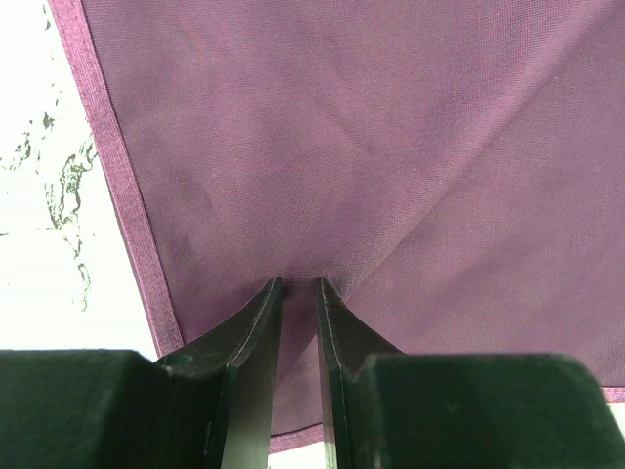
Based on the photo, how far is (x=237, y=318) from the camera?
0.332 ft

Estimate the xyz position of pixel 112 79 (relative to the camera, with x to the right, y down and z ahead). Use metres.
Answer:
(-0.065, -0.051, 0.121)

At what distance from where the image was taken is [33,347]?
0.16 m

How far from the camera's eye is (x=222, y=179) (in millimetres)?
135

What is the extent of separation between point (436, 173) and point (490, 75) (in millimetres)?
36

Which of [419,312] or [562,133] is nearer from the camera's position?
[562,133]

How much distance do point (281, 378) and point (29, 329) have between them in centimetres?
10.5

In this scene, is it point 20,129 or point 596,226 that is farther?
point 596,226

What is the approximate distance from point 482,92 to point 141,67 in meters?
0.11

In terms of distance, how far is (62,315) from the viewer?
152 mm

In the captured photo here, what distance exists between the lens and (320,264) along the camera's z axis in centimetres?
14.8

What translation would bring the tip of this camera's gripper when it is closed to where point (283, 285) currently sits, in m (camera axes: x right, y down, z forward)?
(-0.006, -0.001, 0.001)

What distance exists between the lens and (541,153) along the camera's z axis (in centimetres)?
13.9

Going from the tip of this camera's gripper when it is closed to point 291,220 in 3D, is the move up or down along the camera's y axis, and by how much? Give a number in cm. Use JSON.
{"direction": "up", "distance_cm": 2.6}

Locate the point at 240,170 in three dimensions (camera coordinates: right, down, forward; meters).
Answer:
(-0.026, -0.024, 0.134)

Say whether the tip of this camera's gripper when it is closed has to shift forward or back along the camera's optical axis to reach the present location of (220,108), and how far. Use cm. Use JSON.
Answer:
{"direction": "back", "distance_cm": 2.2}

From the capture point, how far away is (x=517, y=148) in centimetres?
13.8

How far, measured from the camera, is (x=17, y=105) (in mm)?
124

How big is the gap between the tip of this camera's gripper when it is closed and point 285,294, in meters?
0.006

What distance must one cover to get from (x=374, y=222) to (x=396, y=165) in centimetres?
2.2

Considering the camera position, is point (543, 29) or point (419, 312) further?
point (419, 312)

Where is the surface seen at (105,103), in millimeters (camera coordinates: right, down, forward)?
(-68, -44, 123)

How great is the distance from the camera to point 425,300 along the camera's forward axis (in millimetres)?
158

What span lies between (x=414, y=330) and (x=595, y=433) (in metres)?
0.14

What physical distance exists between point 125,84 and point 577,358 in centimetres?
21.2
